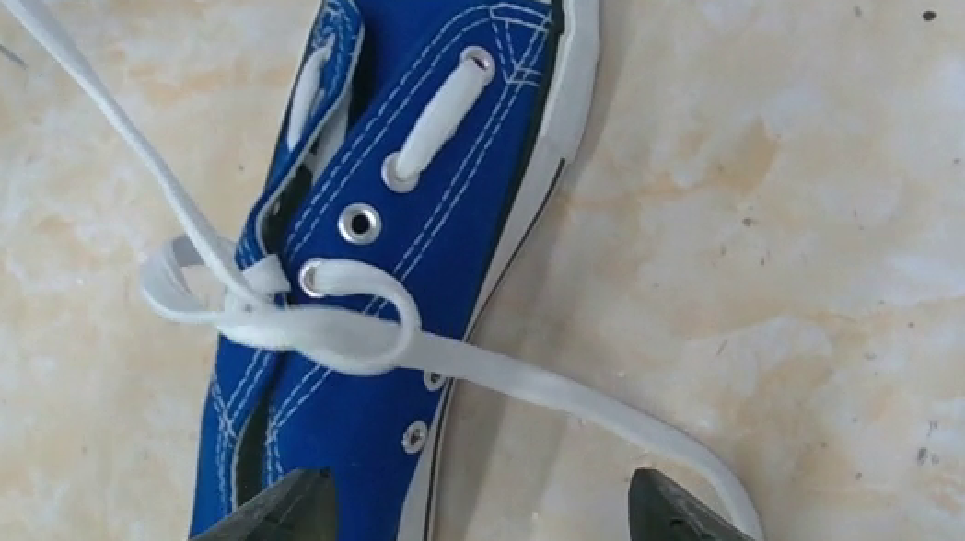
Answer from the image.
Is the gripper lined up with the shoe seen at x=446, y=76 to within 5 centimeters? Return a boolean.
True
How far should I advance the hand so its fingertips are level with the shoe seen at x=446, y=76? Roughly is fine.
Approximately 0.10 meters
